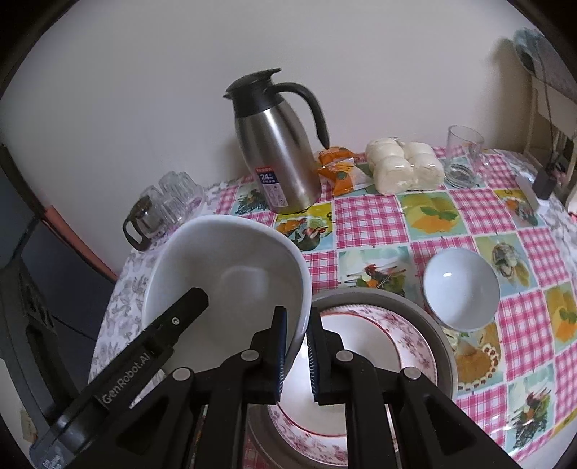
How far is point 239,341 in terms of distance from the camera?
15.9cm

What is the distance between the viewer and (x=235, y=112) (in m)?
0.311

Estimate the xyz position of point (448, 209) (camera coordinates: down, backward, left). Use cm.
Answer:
(-8.4, -33.3, -29.1)

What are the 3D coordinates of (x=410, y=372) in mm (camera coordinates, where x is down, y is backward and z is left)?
(42, -62, -42)

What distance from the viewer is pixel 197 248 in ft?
0.476

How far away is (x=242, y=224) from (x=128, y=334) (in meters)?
0.485

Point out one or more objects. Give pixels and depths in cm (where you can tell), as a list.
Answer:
- large white bowl (231, 281): 17.2 cm
- floral plate (390, 332)

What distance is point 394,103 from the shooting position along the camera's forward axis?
402 millimetres

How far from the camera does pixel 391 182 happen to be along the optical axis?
36.7 centimetres

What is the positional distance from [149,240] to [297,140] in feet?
1.601

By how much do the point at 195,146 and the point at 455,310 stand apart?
2.298 ft

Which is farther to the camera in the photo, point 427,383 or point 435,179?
point 435,179

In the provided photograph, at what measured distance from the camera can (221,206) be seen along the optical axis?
0.543m

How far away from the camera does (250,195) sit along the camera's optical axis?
0.531 metres

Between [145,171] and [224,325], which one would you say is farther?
[145,171]

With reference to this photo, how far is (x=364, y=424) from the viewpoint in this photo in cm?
4.4

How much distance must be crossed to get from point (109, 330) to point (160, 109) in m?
0.618

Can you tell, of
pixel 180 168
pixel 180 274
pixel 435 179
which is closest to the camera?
pixel 180 274
